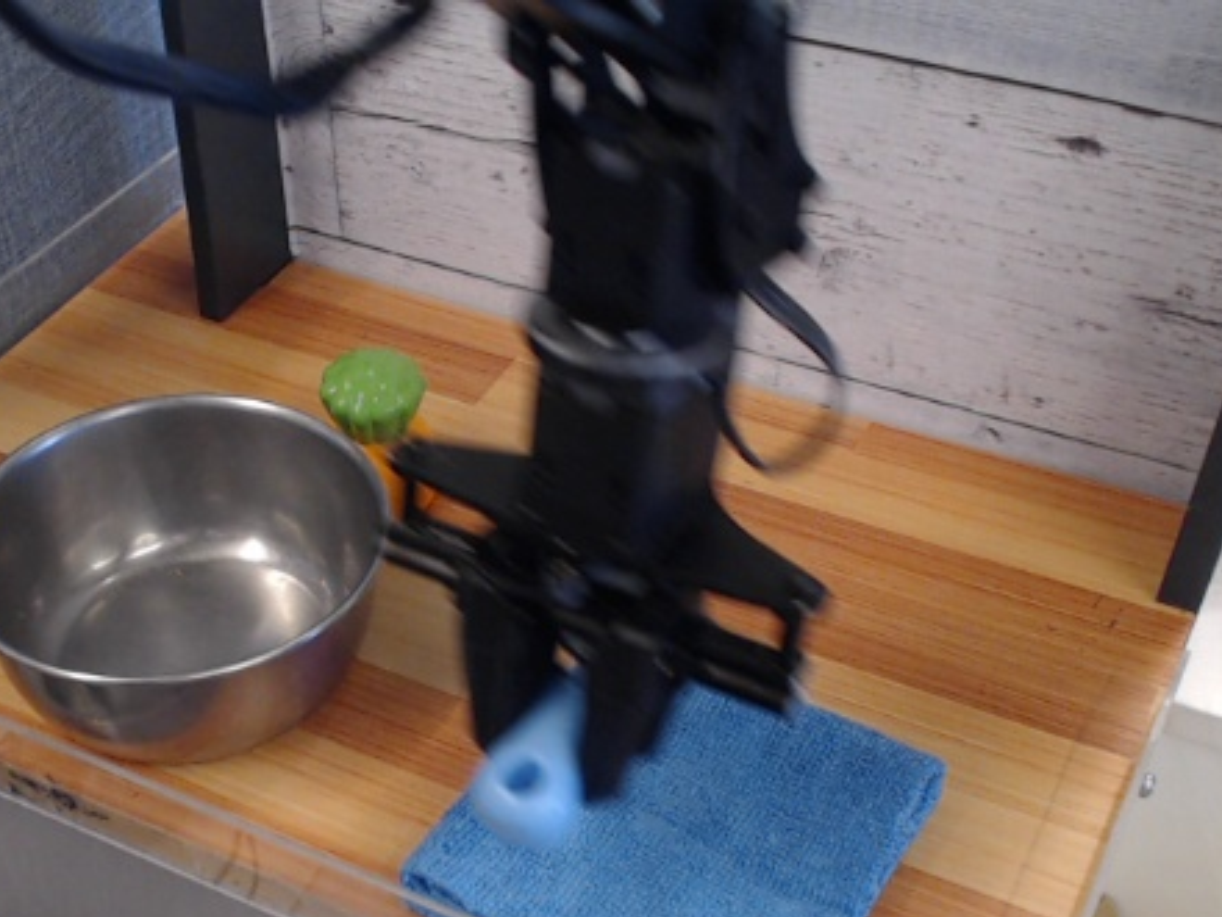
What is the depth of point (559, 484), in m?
0.349
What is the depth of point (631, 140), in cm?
32.0
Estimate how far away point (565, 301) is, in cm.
32.7
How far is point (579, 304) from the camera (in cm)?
32.6
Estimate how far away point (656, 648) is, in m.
0.355
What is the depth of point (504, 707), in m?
0.387
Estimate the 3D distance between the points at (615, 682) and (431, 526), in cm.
5.8
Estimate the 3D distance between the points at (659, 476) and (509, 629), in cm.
5.1
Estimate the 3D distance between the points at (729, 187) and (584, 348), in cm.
4.2
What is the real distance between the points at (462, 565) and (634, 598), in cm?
3.8
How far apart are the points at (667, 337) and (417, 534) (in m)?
0.086
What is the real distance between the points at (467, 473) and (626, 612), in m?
0.046
